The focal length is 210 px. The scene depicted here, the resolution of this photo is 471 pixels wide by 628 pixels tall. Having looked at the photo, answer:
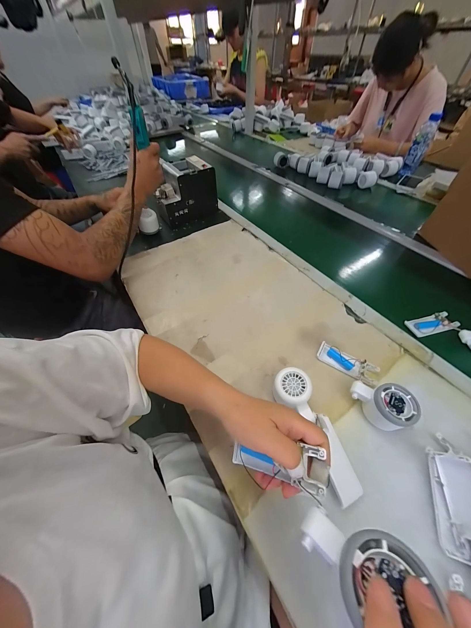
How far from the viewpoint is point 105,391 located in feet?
0.815

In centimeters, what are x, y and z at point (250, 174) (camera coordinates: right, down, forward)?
(7.9, -73.9, 114.0)

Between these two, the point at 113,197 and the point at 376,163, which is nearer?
the point at 113,197

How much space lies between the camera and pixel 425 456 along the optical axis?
1.016 ft

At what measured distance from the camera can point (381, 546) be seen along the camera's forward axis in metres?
0.148

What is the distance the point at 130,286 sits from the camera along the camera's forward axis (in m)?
0.544

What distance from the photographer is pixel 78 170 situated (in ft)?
3.345

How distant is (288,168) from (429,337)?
100.8 centimetres

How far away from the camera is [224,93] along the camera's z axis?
191.6cm

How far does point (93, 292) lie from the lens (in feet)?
2.366

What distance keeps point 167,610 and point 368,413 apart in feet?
1.058

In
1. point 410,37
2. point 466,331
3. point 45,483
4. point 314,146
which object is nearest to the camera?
point 45,483

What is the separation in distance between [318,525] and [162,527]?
0.150m

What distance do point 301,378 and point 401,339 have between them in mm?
261

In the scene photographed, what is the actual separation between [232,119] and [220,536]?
2.072 metres

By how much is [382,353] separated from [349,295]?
0.156m

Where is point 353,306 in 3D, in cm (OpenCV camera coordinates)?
(27.4, -1.6, 49.8)

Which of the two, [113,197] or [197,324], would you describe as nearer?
[197,324]

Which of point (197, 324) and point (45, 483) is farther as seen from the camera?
point (197, 324)

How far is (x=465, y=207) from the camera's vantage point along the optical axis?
54.8cm

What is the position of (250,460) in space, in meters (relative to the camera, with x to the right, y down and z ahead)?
(0.018, 0.167, 0.245)

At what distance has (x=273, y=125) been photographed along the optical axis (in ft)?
4.505

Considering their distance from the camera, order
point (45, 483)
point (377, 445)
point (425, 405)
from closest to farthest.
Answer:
1. point (45, 483)
2. point (377, 445)
3. point (425, 405)
